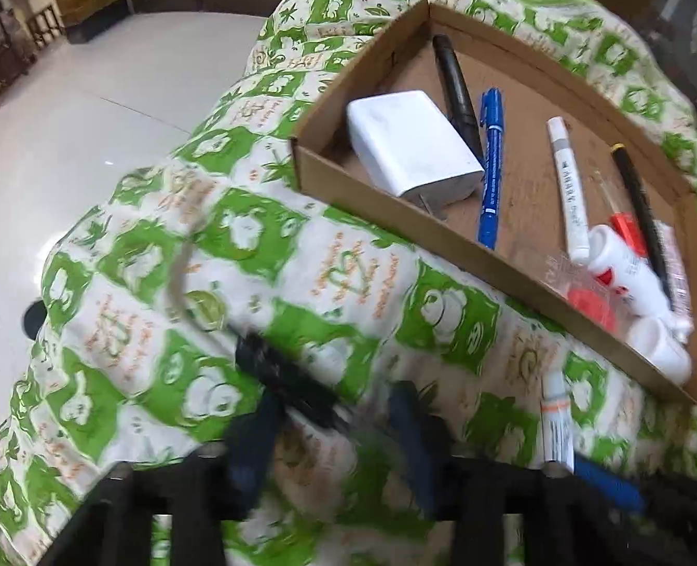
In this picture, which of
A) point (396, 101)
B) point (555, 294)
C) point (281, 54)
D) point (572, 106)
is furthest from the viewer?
point (281, 54)

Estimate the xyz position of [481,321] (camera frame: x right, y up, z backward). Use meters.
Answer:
(0.060, -0.016, -0.133)

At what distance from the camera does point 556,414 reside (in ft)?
0.409

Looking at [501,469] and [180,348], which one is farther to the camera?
[180,348]

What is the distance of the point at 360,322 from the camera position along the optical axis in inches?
4.98

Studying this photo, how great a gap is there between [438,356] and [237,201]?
4.41 inches

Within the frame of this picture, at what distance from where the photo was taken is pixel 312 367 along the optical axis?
11.7 cm

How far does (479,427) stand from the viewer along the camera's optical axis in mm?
121

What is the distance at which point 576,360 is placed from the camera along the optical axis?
13.6cm

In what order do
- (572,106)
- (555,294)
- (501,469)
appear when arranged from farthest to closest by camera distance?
(572,106) > (555,294) > (501,469)

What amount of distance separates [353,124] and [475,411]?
0.140 metres

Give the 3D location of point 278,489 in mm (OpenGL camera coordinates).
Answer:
(-26, -77, -99)

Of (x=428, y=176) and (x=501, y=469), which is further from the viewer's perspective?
(x=428, y=176)

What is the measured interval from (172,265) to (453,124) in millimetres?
163

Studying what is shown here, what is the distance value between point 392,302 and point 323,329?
30mm

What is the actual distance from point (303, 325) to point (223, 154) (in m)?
0.101

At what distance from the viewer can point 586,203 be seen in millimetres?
165

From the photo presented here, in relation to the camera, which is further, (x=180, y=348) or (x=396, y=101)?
(x=396, y=101)

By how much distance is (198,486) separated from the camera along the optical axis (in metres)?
0.056

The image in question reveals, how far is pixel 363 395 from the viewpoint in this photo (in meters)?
0.118

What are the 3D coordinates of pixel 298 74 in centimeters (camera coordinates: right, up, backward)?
(-3.4, 15.0, -19.1)

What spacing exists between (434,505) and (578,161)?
0.238 m

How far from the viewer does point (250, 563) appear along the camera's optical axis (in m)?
0.084
